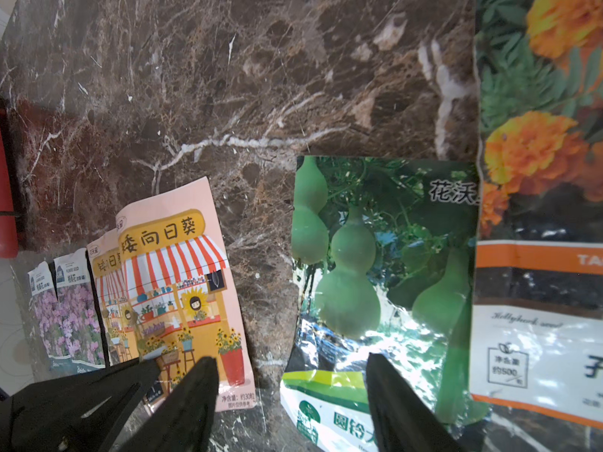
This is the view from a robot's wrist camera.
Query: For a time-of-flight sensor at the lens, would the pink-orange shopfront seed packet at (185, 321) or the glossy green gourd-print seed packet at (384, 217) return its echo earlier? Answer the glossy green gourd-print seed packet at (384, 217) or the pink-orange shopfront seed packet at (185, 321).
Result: the glossy green gourd-print seed packet
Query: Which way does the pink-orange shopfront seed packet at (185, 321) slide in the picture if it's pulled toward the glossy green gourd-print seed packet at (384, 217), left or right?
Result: right
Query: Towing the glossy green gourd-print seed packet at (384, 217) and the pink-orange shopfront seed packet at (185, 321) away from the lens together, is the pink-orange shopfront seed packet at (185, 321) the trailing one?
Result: no
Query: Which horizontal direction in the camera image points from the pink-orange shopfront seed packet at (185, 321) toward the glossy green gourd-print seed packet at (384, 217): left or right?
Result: right
